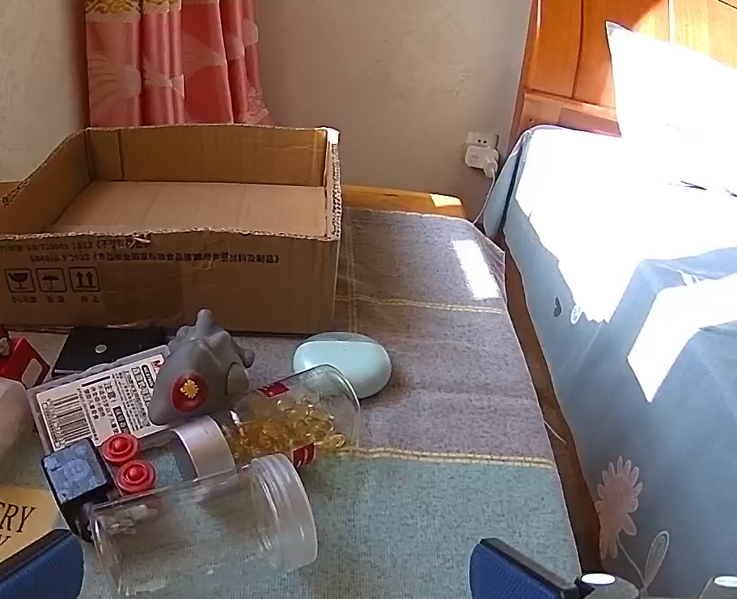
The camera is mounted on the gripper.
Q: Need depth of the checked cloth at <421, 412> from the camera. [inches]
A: 14.2in or so.
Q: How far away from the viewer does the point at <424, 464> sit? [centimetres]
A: Depth: 32.6cm.
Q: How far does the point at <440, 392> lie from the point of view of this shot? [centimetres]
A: Maybe 37.8cm.
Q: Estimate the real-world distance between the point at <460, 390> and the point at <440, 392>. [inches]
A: Around 0.6in, point to point.
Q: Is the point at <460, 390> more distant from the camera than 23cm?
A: Yes.
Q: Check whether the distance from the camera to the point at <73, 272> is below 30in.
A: Yes.
